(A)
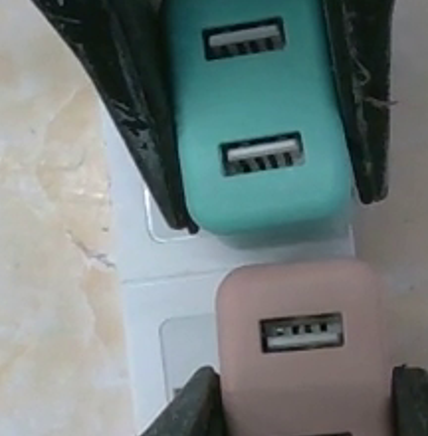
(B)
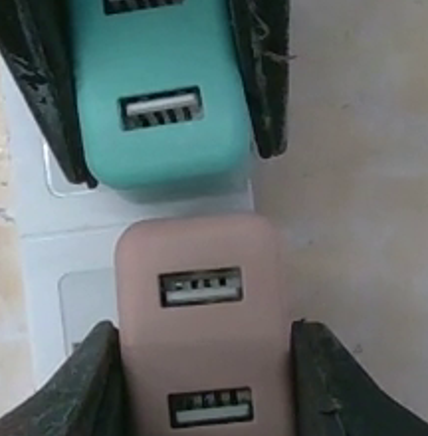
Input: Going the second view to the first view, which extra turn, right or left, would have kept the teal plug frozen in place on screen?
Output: right
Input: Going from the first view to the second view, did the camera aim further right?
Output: yes
